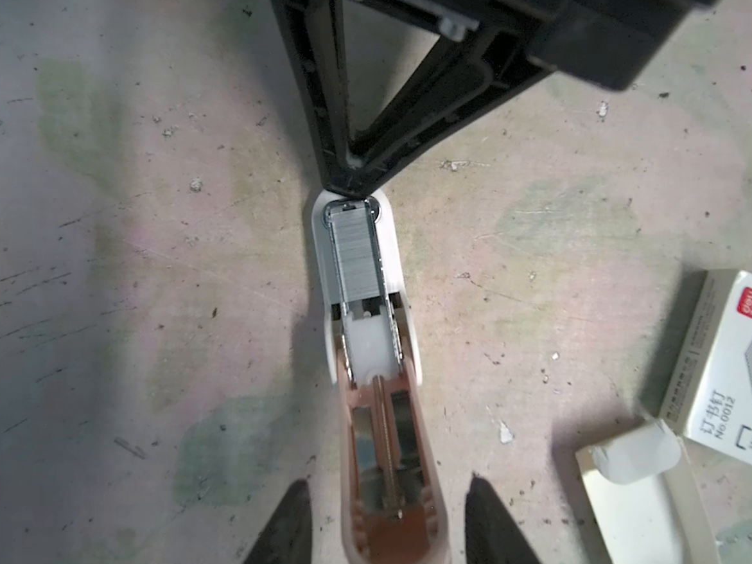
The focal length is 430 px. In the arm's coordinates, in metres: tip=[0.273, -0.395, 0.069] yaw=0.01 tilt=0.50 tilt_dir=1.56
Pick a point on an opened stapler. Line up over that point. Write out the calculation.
Opened stapler: pixel (372, 355)
Going straight down, the gripper lands at: (379, 456)
Gap right in the image ≈ -0.002 m
Gap up in the image ≈ 0.021 m
Image right, in the arm's axes = (cos(yaw), sin(yaw)) = (cos(0.01), sin(0.01)) = (1.000, 0.010)
Image up, in the arm's axes = (-sin(yaw), cos(yaw)) = (-0.010, 1.000)
Move = gap right · image right + gap up · image up = -0.002 · (1.000, 0.010) + 0.021 · (-0.010, 1.000) = (-0.002, 0.021) m
New position = tip + move = (0.273, -0.395) + (-0.002, 0.021) = (0.271, -0.374) m
Distance to move = √((-0.002)² + 0.021²) = 0.021 m
Lined up to begin with (within 0.02 m)? 0.021 ≥ 0.02, so no
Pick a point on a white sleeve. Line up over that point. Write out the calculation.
White sleeve: pixel (740, 361)
Going straight down, the gripper lands at: (379, 456)
Gap right in the image ≈ 0.117 m
Gap up in the image ≈ 0.019 m
Image right, in the arm's axes = (cos(yaw), sin(yaw)) = (cos(0.01), sin(0.01)) = (1.000, 0.010)
Image up, in the arm's axes = (-sin(yaw), cos(yaw)) = (-0.010, 1.000)
Move = gap right · image right + gap up · image up = 0.117 · (1.000, 0.010) + 0.019 · (-0.010, 1.000) = (0.117, 0.020) m
New position = tip + move = (0.273, -0.395) + (0.117, 0.020) = (0.390, -0.375) m
Distance to move = √(0.117² + 0.020²) = 0.119 m
Lined up to begin with (within 0.02 m)? 0.119 ≥ 0.02, so no
